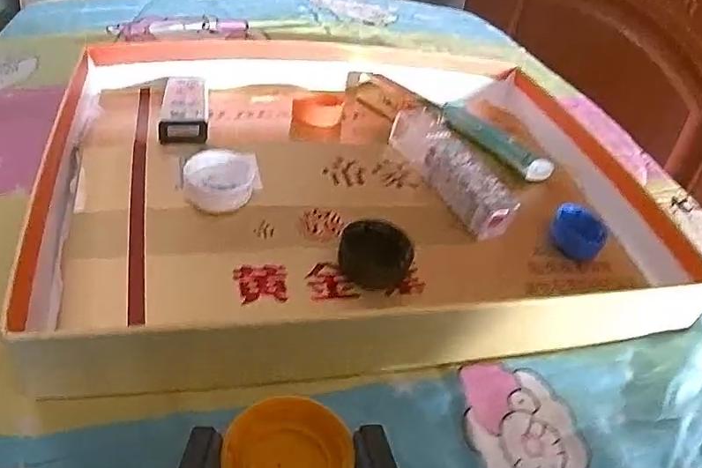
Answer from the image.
<question>Seen from the camera, does reaching the black cap seen at (376, 254) from its left put the hand between the white lid and the black cap seen at (376, 254)?</question>
<answer>yes</answer>
<question>A pointer held at the small orange cap seen at (318, 112) should indicate the green tube. Which way in the image does it aim horizontally, left or right?</question>
<answer>right</answer>
